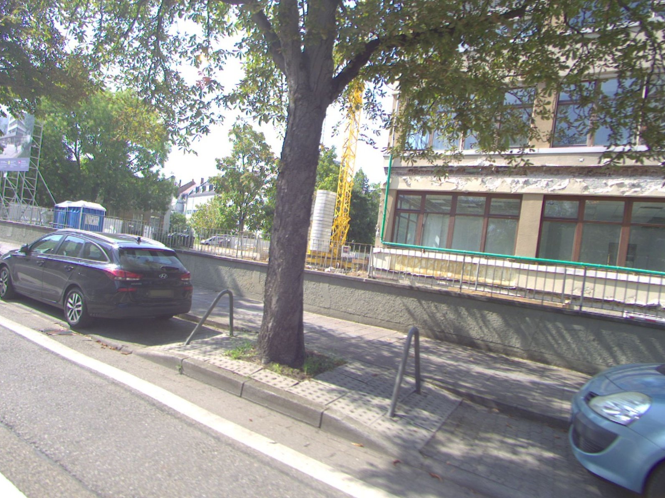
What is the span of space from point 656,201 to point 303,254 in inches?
575

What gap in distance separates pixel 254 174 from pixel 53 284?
1558 inches

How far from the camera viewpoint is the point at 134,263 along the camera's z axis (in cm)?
704

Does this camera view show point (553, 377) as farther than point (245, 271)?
No

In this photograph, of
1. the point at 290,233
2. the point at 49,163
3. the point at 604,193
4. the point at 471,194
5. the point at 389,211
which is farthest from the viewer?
the point at 49,163

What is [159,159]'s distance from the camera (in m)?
38.3

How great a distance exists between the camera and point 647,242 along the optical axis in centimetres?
1960

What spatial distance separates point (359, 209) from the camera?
55.7m

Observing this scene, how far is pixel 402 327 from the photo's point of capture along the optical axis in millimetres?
8674

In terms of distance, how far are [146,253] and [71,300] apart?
134 cm

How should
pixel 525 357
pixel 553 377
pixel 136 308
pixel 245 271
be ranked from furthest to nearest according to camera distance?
pixel 245 271
pixel 525 357
pixel 553 377
pixel 136 308

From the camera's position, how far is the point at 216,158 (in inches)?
1782

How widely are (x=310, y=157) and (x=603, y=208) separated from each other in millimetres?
15269

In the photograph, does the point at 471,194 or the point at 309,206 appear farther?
the point at 471,194

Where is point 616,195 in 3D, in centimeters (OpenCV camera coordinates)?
(971, -176, 1471)

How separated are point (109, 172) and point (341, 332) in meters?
39.5

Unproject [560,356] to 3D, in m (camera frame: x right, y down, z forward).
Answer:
(3.90, 1.79, 7.25)

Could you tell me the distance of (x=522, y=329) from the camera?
758 centimetres

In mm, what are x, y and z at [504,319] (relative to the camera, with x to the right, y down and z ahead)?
(3164, 1265, 7744)

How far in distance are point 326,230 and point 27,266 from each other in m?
28.5

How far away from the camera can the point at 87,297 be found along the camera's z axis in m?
5.91

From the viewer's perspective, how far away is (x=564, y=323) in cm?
727

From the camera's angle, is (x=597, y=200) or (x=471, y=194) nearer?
(x=597, y=200)
